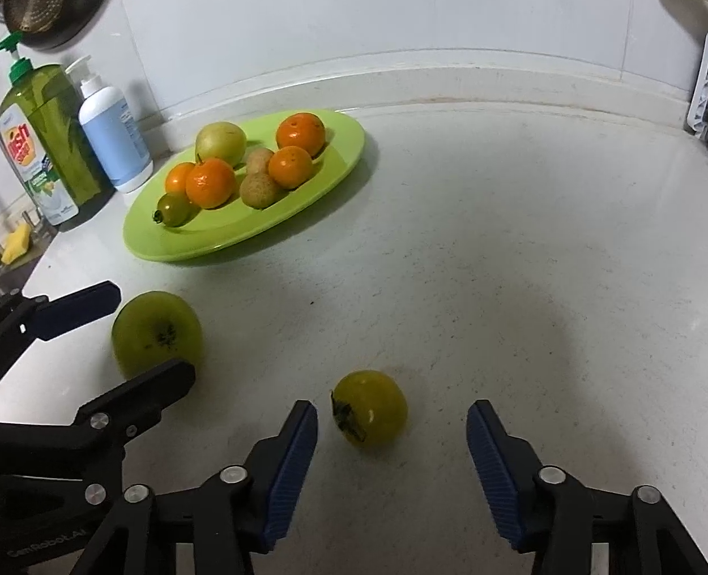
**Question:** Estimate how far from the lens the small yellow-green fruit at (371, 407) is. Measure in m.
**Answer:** 0.114 m.

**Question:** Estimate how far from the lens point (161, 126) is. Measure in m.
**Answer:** 0.375 m.

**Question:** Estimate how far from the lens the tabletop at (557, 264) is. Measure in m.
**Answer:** 0.172 m.

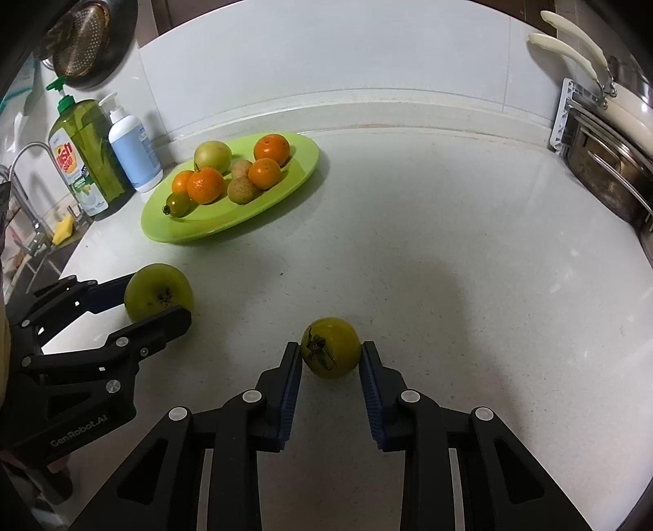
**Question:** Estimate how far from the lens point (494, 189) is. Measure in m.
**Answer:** 0.220 m.

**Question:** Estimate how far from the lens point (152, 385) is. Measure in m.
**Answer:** 0.131 m.

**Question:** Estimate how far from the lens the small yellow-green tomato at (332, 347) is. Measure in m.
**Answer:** 0.108 m.

